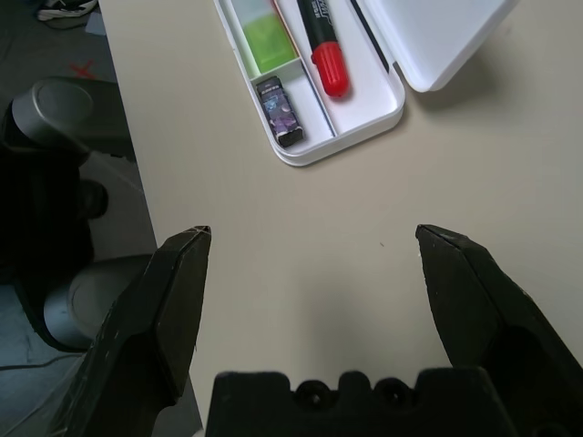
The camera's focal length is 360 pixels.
Tell me how far into the scene point (x=372, y=99) sits, measured from the camera.
A: 21.7 cm
B: 8.5 cm
C: 13.6 cm
=> A
Estimate the distance between the camera and point (x=107, y=146).
A: 91.4 cm
B: 190.8 cm
C: 43.8 cm
=> C
How far is point (x=372, y=99) located from point (x=173, y=121)?
A: 21.1 cm
B: 13.3 cm
=> B
